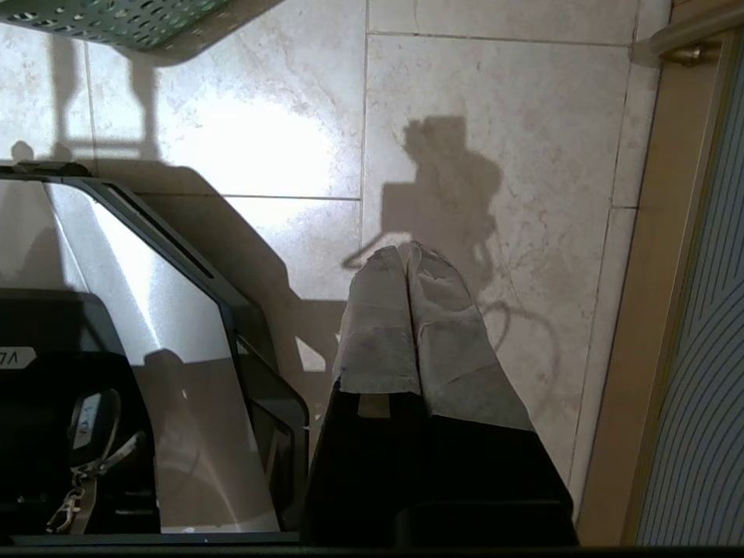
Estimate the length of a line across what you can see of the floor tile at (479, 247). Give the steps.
Real span ≈ 32.9 cm
Edge pixels: (363, 232), (599, 264)
Apparent span = √((599 − 363)² + (264 − 232)²) = 238 px
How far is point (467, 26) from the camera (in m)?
0.592
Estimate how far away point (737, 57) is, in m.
0.497
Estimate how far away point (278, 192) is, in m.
0.634
